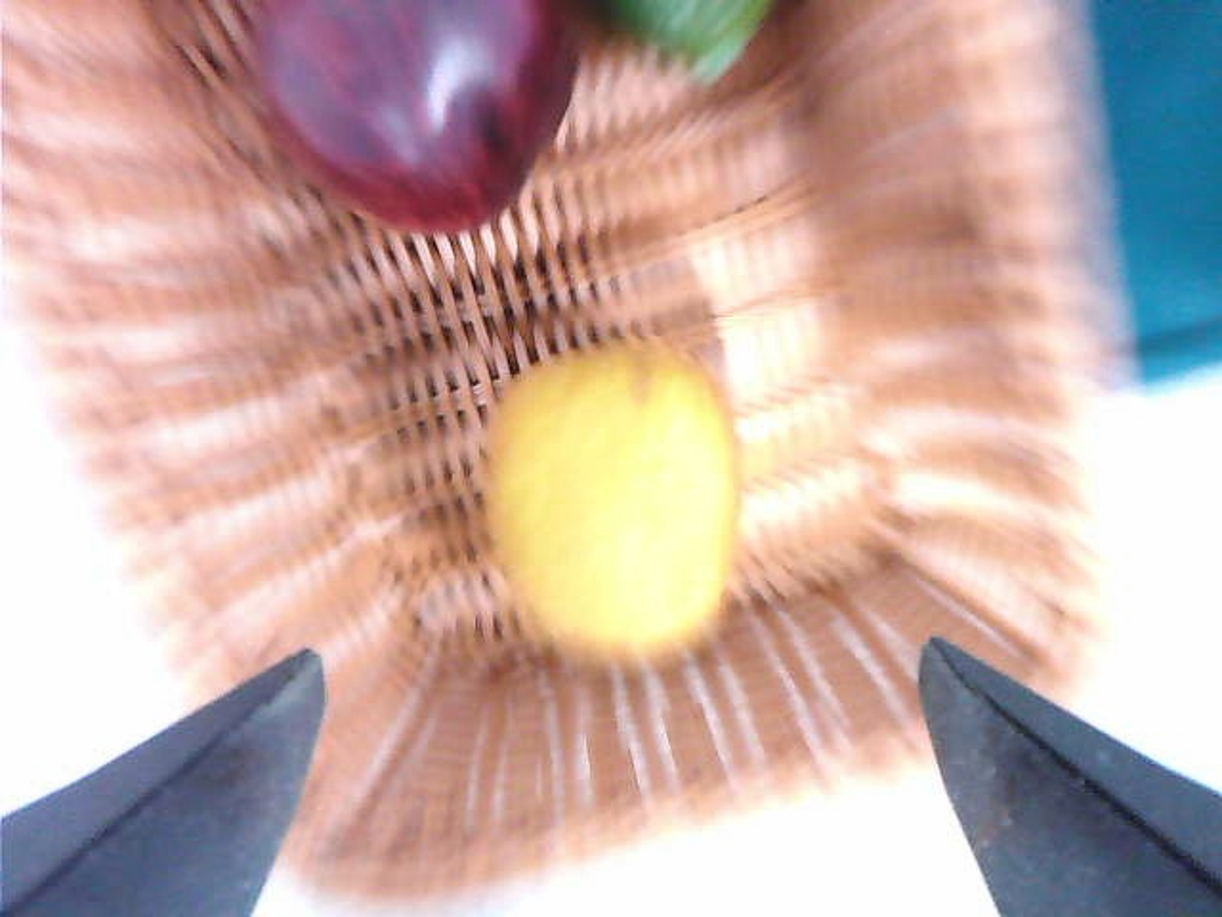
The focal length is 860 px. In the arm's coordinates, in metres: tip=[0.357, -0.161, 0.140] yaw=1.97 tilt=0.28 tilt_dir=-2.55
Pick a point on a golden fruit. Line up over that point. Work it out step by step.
Golden fruit: pixel (611, 499)
Spot straight below the gripper: (646, 577)
Offset right in the picture ≈ -0.006 m
Offset up in the picture ≈ 0.017 m
Picture right, in the arm's axes = (cos(yaw), sin(yaw)) = (cos(1.97), sin(1.97)) = (-0.389, 0.921)
Picture up, in the arm's axes = (-sin(yaw), cos(yaw)) = (-0.921, -0.389)
Move = offset right * picture right + offset up * picture up = -0.006 * (-0.389, 0.921) + 0.017 * (-0.921, -0.389) = (-0.013, -0.012) m
Target = tip + move = (0.357, -0.161) + (-0.013, -0.012) = (0.344, -0.173) m
Distance to move = sqrt((-0.013)^2 + (-0.012)^2) = 0.018 m
Lined up already (within 0.02 m)? 0.018 < 0.02, so yes
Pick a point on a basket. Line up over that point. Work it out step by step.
Basket: pixel (898, 384)
Spot straight below the gripper: (646, 577)
Offset right in the picture ≈ 0.058 m
Offset up in the picture ≈ 0.040 m
Picture right, in the arm's axes = (cos(yaw), sin(yaw)) = (cos(1.97), sin(1.97)) = (-0.389, 0.921)
Picture up, in the arm's axes = (-sin(yaw), cos(yaw)) = (-0.921, -0.389)
Move = offset right * picture right + offset up * picture up = 0.058 * (-0.389, 0.921) + 0.040 * (-0.921, -0.389) = (-0.059, 0.038) m
Target = tip + move = (0.357, -0.161) + (-0.059, 0.038) = (0.298, -0.123) m
Distance to move = sqrt((-0.059)^2 + 0.038^2) = 0.070 m
Lined up already (within 0.02 m)? 0.070 >= 0.02, so no
